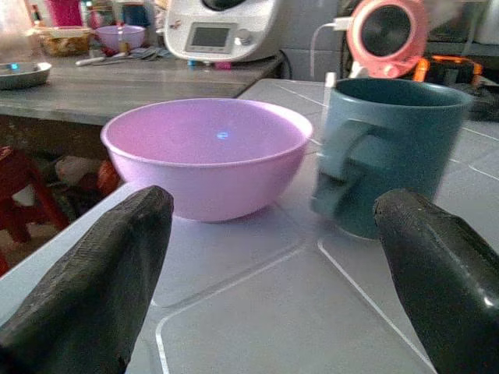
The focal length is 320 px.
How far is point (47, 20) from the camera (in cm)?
97.8
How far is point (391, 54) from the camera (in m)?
0.59
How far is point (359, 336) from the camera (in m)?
0.14
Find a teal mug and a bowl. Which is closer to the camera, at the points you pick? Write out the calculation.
Teal mug: at (392, 128), depth ~ 15.9 cm
Bowl: at (134, 34), depth ~ 93.4 cm
Depths: 15.9 < 93.4
Answer: teal mug
